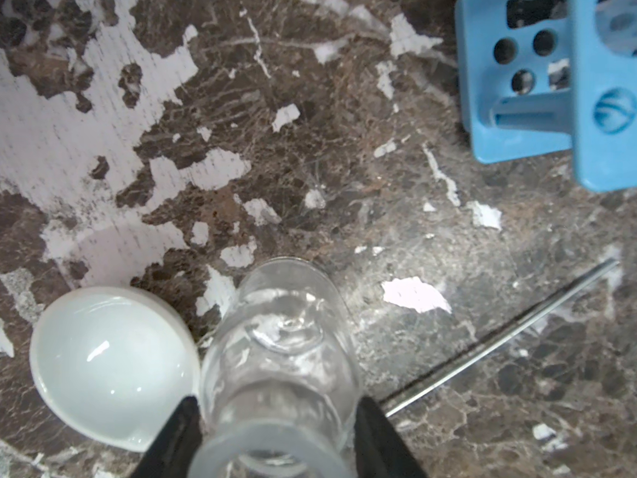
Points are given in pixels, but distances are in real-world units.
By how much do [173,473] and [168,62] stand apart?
0.385 ft

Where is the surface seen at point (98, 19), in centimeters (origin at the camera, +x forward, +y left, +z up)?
(11.9, 7.9, 7.4)

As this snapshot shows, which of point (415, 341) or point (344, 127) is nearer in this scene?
point (344, 127)

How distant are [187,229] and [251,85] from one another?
0.190 ft

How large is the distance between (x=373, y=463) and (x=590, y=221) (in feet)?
0.392

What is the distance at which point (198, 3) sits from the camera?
0.390 feet

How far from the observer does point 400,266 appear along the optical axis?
149 millimetres

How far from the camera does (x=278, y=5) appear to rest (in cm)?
12.0

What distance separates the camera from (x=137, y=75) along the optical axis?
0.125 metres

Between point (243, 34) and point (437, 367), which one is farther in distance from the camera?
point (437, 367)

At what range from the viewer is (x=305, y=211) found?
0.142m

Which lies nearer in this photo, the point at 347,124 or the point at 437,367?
the point at 347,124

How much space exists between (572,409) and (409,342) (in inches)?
2.81

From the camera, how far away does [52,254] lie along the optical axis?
143mm

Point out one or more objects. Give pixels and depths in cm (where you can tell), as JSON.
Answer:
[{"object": "thin metal rod", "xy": [445, 379], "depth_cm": 16.0}, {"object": "white shallow dish", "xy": [112, 363], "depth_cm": 13.9}, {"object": "clear small beaker", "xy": [283, 352]}]

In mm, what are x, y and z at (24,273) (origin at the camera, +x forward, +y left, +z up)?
(145, 126, -14)

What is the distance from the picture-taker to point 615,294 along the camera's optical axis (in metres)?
0.155

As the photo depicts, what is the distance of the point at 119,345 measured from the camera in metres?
0.136
